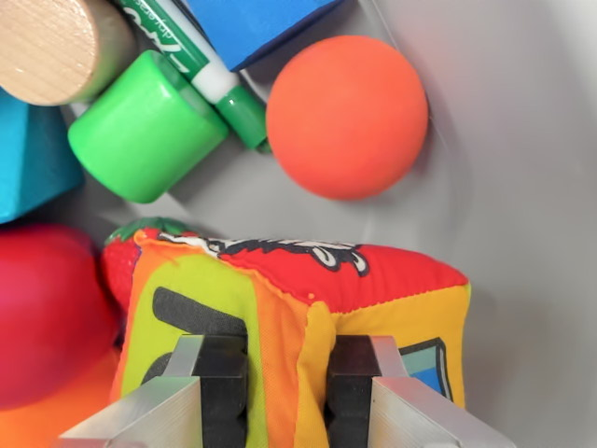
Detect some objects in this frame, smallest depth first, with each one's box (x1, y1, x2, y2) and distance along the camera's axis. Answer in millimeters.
- orange ball: [267, 36, 428, 200], 156 mm
- blue block: [188, 0, 341, 71], 160 mm
- wooden cylinder: [0, 0, 135, 105], 162 mm
- red ball: [0, 225, 118, 409], 173 mm
- green cylinder block: [69, 50, 229, 203], 175 mm
- green dry erase marker: [117, 0, 269, 150], 184 mm
- toy strawberry: [101, 217, 195, 313], 185 mm
- blue block: [0, 89, 83, 223], 185 mm
- orange object: [0, 350, 118, 448], 212 mm

